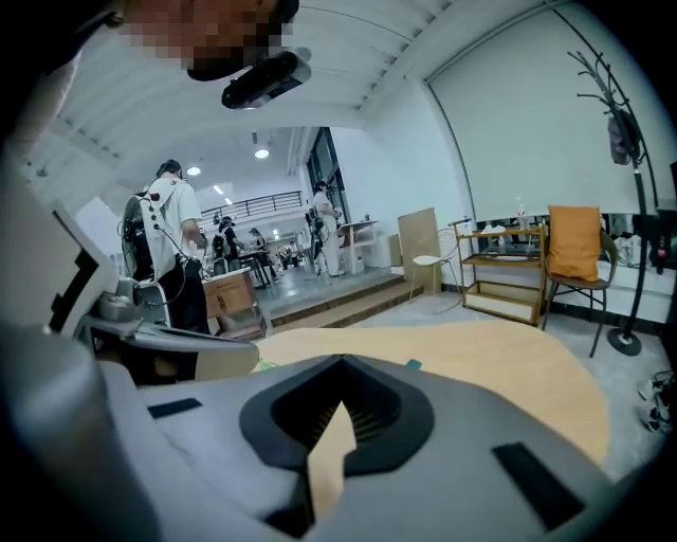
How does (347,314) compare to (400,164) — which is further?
(400,164)

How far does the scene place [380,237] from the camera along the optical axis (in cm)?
245.4

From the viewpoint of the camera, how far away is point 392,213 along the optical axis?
7.263 feet

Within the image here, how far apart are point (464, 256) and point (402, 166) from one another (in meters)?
1.362

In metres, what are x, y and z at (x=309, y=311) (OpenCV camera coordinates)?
(-0.349, 0.391, 1.698)

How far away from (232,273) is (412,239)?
212.8 centimetres

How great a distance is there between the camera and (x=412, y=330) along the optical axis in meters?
0.468

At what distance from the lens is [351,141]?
2514 mm

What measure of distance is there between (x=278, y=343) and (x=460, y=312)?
145.6 centimetres

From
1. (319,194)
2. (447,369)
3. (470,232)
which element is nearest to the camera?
(447,369)

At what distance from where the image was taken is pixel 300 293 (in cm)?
203.5

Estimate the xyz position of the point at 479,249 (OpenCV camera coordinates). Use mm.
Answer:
(1484, -286, 1393)

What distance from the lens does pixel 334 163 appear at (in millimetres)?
3900

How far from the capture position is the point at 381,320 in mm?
1476

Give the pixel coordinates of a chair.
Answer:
(611, 253)

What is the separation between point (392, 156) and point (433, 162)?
2.231 feet

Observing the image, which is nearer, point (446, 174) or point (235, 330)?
point (446, 174)

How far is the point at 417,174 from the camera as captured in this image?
1.615 meters
